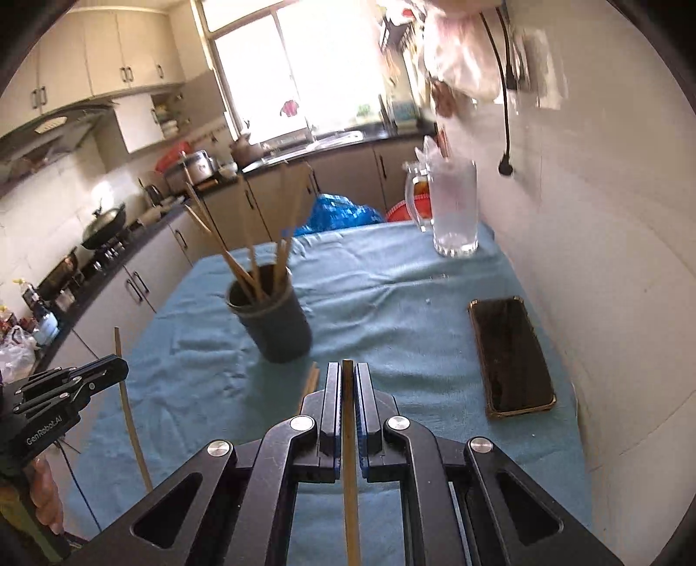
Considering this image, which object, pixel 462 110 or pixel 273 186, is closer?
pixel 462 110

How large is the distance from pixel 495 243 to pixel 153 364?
0.650 meters

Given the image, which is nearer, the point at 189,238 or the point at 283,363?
the point at 283,363

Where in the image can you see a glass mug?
[455, 209]

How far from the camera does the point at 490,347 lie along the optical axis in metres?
0.265

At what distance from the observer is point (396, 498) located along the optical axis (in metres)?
0.181

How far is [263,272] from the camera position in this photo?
1.055ft

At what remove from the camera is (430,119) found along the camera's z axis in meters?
1.121

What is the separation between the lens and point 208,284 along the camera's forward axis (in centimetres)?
54.0

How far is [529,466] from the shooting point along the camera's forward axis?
0.526ft

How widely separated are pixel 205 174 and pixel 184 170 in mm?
150

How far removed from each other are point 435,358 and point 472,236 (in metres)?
0.232

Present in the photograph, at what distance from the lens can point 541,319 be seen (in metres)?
0.466

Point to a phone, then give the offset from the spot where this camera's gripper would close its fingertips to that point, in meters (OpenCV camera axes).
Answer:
[511, 356], offset (0.184, 0.024, 0.116)

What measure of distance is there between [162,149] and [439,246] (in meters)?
2.290

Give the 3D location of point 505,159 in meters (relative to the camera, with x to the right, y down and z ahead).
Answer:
(0.362, -0.315, 0.451)

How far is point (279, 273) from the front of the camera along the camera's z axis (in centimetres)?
29.4

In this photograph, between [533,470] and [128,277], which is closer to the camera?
[533,470]

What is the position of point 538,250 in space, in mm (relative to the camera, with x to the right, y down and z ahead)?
(413, -107, 446)
